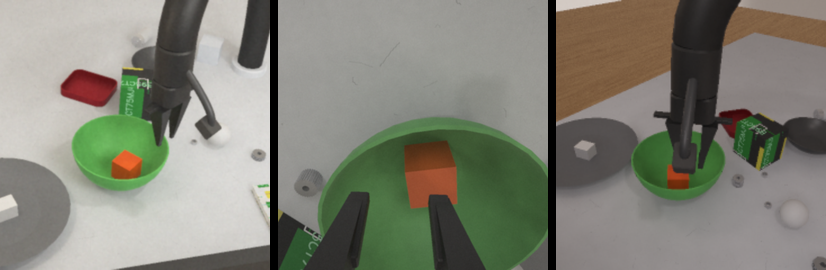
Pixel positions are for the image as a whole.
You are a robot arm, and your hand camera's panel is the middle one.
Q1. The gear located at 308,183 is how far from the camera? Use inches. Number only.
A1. 9.0

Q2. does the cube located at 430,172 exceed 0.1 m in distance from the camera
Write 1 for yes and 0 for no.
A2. 1

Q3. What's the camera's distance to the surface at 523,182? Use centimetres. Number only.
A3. 20.8

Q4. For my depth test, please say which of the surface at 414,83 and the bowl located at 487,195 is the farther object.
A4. bowl located at 487,195

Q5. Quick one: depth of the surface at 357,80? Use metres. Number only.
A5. 0.199

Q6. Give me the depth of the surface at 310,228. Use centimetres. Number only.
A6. 29.0

